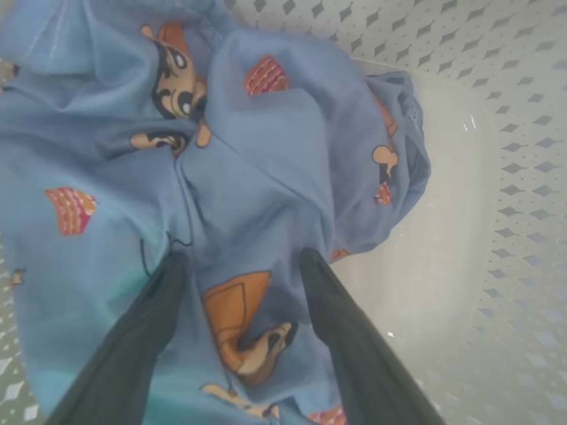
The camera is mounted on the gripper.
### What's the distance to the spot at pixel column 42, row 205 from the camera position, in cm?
The depth is 10 centimeters.

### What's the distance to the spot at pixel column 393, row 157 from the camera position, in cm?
The depth is 15 centimeters.

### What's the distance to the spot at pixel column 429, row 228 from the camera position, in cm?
The depth is 19 centimeters.

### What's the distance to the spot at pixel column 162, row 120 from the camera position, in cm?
The depth is 12 centimeters.

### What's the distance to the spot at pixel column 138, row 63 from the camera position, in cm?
The depth is 10 centimeters.

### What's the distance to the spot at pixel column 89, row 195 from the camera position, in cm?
The depth is 10 centimeters.

